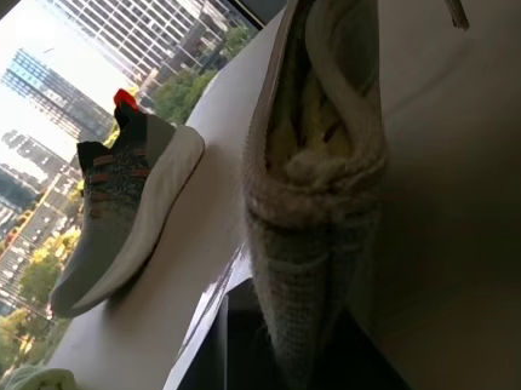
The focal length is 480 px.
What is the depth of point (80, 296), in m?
0.449
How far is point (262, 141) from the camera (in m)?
0.064
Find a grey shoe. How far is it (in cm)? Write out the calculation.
Pixel: (136, 178)
Opposite edges: (57, 313), (156, 117)
Apparent size = √((156 − 57)² + (313 − 117)²) = 220 px
Real size ≈ 23.0 cm
Distance = focal length × real size / apparent size = 480 × 23.0 / 220 = 50.2 cm
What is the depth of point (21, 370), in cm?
42.2
